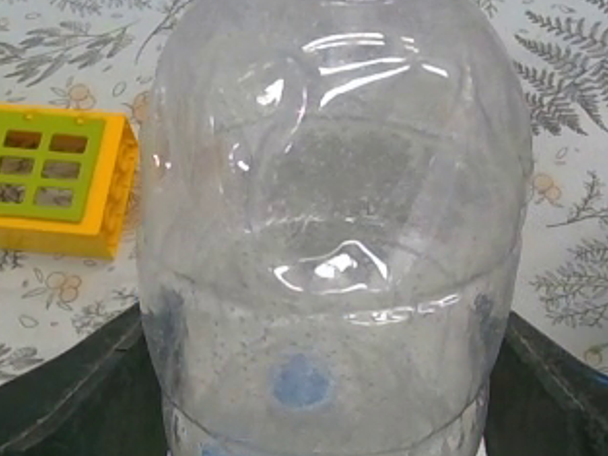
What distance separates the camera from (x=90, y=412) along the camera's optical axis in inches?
3.80

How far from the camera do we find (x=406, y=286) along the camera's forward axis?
0.321ft

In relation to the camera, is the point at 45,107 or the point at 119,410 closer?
the point at 119,410

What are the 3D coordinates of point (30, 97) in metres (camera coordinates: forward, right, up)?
(0.412, -0.146, 0.070)

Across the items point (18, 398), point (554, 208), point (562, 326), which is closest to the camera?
point (18, 398)

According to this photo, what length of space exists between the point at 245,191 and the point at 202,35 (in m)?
0.022

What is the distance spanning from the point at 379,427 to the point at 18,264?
1.000 feet

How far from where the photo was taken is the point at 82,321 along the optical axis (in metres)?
0.360

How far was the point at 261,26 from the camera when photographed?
0.315 feet

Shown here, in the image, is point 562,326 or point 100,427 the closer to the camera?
point 100,427

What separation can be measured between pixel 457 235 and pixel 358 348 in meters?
0.020

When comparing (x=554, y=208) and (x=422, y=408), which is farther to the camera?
(x=554, y=208)

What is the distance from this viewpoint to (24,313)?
14.27 inches

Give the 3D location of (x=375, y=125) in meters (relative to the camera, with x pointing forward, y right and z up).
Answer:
(0.094, 0.009, 0.013)

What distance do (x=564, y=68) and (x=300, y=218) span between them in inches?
14.45

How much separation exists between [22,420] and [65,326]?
284mm

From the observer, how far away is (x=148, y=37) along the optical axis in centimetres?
42.9

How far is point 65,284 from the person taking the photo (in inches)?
14.49

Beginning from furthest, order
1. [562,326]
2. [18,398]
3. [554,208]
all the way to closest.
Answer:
[554,208], [562,326], [18,398]

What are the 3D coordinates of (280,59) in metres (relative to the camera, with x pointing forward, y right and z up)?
(0.095, -0.003, 0.021)

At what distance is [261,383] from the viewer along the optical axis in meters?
0.103

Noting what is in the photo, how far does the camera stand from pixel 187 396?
0.365ft

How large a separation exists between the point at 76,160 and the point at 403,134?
11.37 inches
